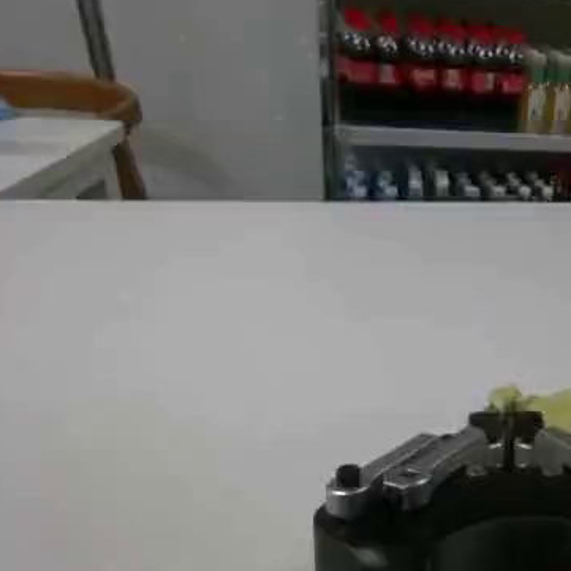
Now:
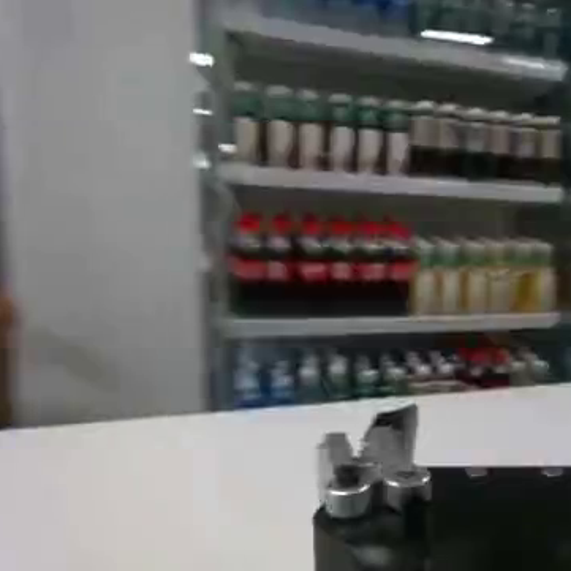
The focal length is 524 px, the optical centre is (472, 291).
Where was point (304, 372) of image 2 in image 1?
[411, 183]
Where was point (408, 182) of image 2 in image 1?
out of view
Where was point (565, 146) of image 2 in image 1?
out of view
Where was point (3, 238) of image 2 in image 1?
[106, 29]
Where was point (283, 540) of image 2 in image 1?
[516, 308]
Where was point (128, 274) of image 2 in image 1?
[227, 75]
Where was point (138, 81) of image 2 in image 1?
out of view
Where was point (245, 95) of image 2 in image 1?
out of view
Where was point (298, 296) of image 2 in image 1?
[409, 104]
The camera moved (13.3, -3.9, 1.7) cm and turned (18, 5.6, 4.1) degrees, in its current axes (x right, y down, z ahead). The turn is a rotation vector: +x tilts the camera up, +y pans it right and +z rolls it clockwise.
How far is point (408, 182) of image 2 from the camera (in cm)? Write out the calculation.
Same point in image 1: out of view, so can't triangulate
Depth by eye: about 131.6 cm
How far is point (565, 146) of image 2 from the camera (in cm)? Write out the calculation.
Same point in image 1: out of view, so can't triangulate
Depth by eye: about 149.2 cm
